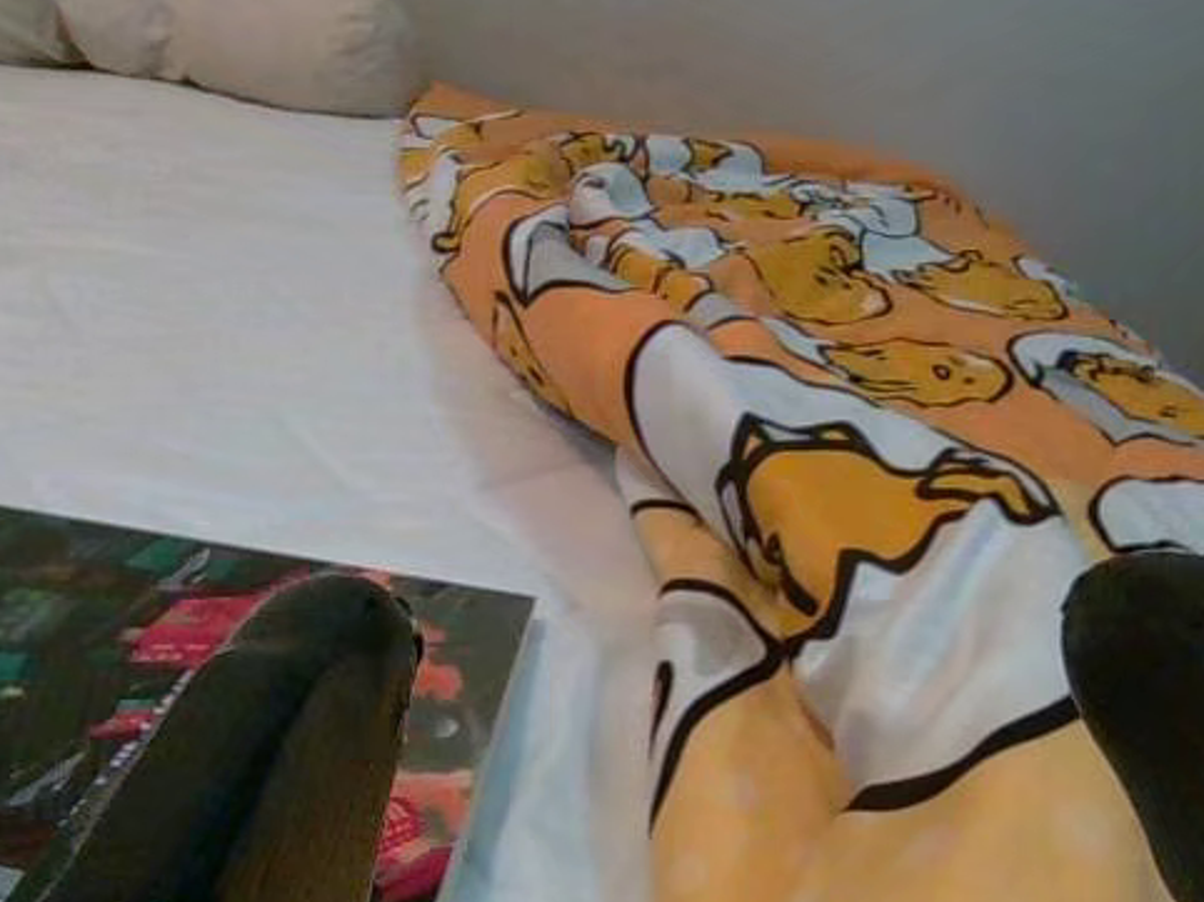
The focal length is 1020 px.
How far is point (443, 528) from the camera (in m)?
0.404
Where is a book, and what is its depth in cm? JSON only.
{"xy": [33, 635], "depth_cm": 29.9}
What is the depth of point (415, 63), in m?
1.140
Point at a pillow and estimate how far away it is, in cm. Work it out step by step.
Location: (315, 71)
Edge pixels: (170, 22), (413, 56)
Span in the image = √((413 - 170)² + (56 - 22)²) = 245 px
Real span ≈ 25.1 cm
Distance from the camera = focal length · real span / span in the image = 1020 · 25.1 / 245 = 104.5 cm
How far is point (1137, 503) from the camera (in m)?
0.486
